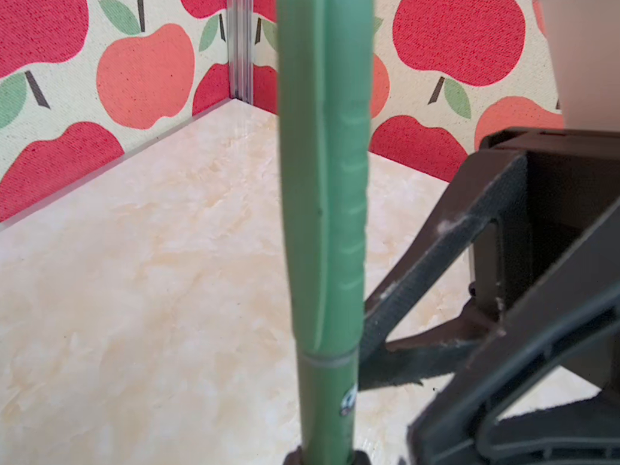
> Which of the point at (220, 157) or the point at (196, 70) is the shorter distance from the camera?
The point at (220, 157).
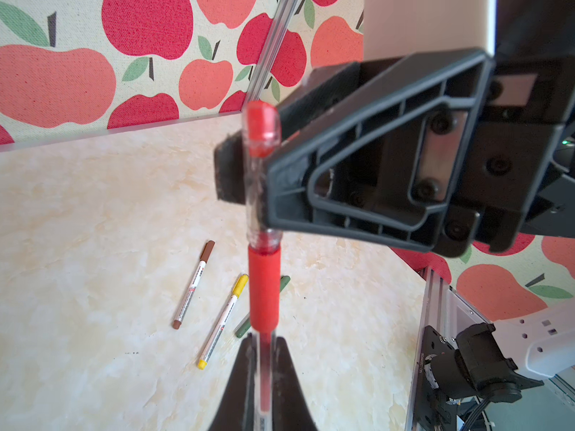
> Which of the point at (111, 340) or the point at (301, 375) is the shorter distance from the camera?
The point at (111, 340).
